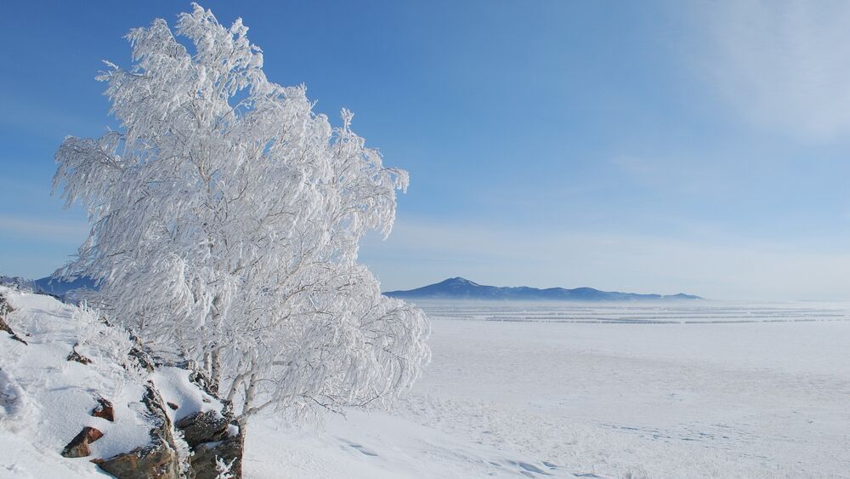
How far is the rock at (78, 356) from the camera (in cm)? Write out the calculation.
Endpoints: (71, 349), (90, 363)
Real span ≈ 24.5 cm
Apparent span = √((90 − 71)² + (363 − 349)²) = 24 px
Focal length ≈ 530 px
Depth = focal length × real span ÷ apparent span = 530 × 24.5 ÷ 24 = 541.0 cm
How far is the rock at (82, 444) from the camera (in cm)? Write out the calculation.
Endpoints: (96, 428), (67, 457)
Real span ≈ 36.8 cm
Apparent span = √((96 − 67)² + (457 − 428)²) = 41 px
Depth = focal length × real span ÷ apparent span = 530 × 36.8 ÷ 41 = 475.7 cm
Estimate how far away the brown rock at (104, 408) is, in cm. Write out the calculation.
Endpoints: (91, 411), (114, 418)
Real span ≈ 22.9 cm
Apparent span = √((114 − 91)² + (418 − 411)²) = 24 px
Depth = focal length × real span ÷ apparent span = 530 × 22.9 ÷ 24 = 505.7 cm
